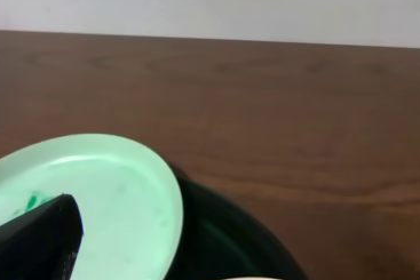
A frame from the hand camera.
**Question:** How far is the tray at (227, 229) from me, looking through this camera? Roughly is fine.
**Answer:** 11 inches

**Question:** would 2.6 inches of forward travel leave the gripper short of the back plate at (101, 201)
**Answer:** yes

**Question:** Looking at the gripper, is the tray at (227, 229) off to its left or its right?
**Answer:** left

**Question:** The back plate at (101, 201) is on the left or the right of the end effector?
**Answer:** left

